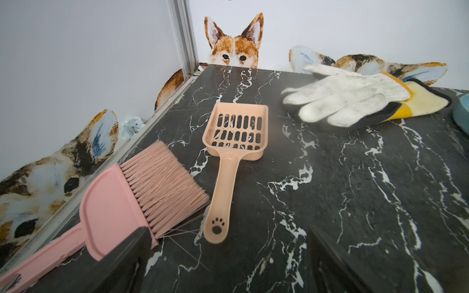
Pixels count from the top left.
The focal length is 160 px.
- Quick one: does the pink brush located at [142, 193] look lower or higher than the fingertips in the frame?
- Higher.
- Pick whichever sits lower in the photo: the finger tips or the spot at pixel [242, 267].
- The spot at pixel [242, 267].
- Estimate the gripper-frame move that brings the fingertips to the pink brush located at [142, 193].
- 10.2 cm left, 4.5 cm down and 8.2 cm forward.
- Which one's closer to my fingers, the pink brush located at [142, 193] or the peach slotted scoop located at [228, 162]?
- The peach slotted scoop.
